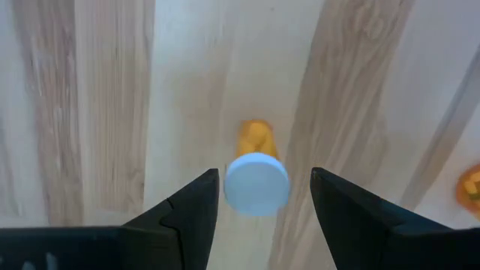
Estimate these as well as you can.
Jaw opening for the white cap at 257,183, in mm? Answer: 26 mm
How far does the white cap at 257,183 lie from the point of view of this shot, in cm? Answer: 9.6 cm
